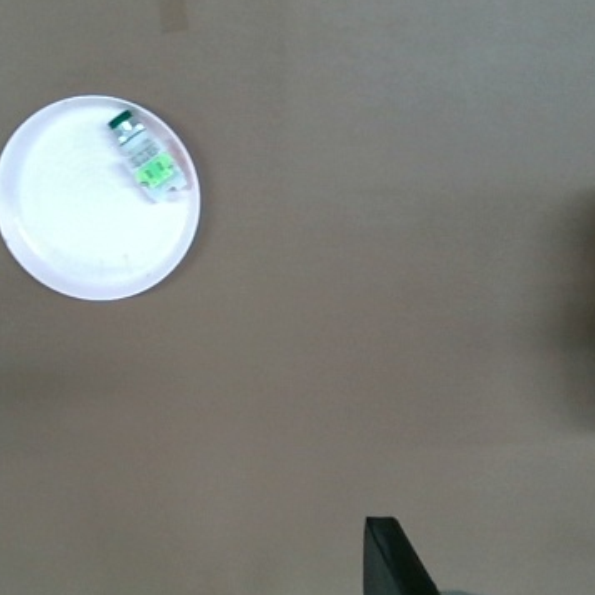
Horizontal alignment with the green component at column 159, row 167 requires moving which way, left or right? left
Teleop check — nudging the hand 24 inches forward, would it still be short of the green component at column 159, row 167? no
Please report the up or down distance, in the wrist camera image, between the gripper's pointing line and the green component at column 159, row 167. up by 5.3 inches
